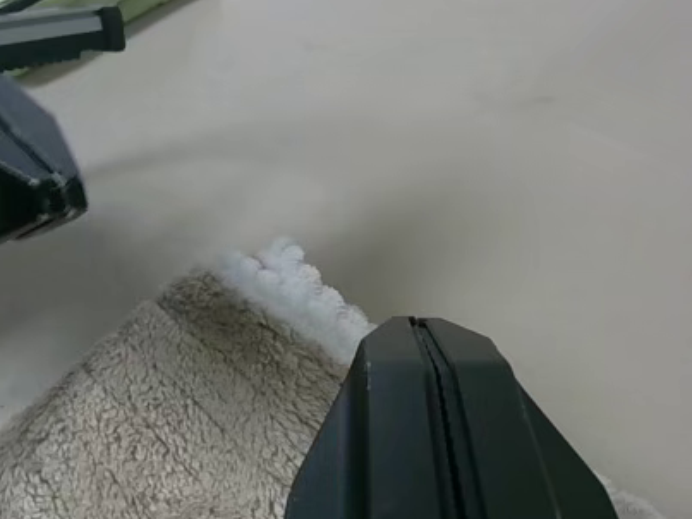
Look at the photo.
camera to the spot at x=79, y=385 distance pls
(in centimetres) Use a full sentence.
The range from the camera to the spot at x=79, y=385 is 16.6 centimetres.

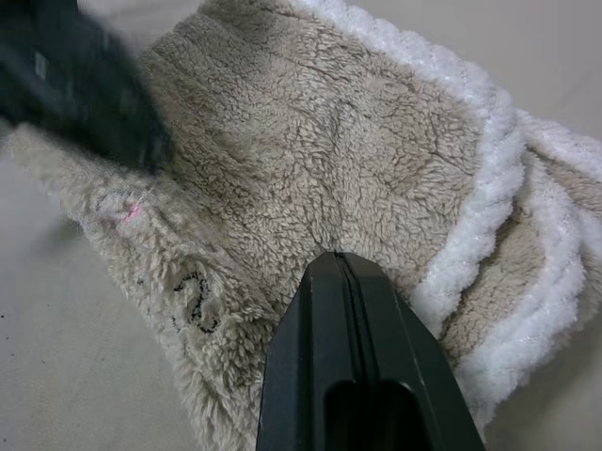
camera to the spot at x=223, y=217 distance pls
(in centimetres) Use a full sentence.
The range from the camera to the spot at x=223, y=217 is 10.2 centimetres.

